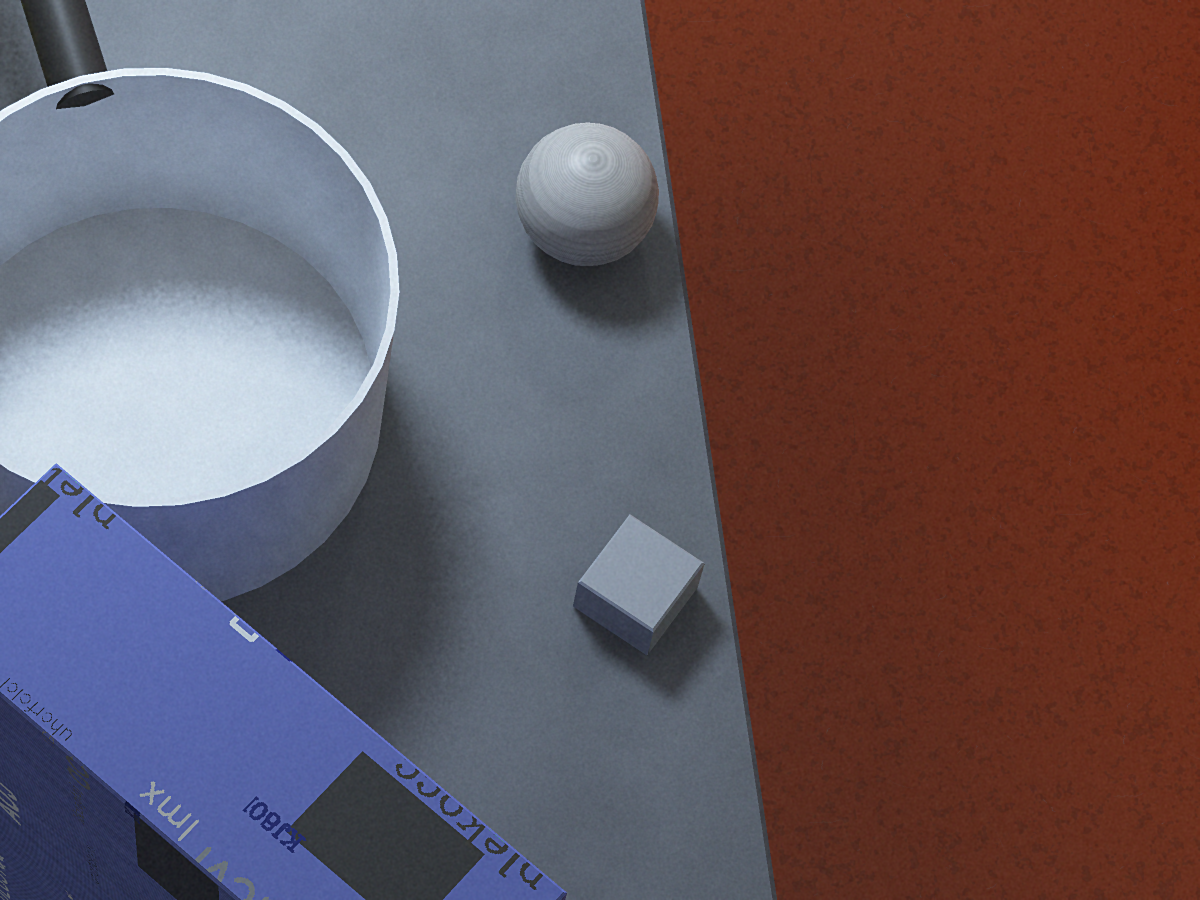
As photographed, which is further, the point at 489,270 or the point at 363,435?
the point at 489,270

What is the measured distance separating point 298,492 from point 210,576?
0.054 m

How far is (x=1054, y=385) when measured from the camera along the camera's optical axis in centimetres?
229.3

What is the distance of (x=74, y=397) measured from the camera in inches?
51.48

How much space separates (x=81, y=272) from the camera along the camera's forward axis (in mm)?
1330

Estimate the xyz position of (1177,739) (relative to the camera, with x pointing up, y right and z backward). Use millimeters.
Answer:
(-177, 353, -2196)

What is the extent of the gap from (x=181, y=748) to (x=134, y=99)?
383 millimetres

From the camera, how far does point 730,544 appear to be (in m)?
2.225

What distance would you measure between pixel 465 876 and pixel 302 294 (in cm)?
42.8

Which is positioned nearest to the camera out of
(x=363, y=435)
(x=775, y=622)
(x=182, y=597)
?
(x=182, y=597)

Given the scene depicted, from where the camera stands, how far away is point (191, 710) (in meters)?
0.962

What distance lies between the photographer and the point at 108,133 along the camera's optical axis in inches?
50.89

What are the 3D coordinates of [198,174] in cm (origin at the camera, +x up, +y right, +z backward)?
(10.1, -14.8, -132.1)

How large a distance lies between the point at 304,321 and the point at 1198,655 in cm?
102.8

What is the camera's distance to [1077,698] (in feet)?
7.222

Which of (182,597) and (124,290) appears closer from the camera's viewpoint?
(182,597)

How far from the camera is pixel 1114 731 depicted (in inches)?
86.38

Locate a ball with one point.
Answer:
(587, 194)
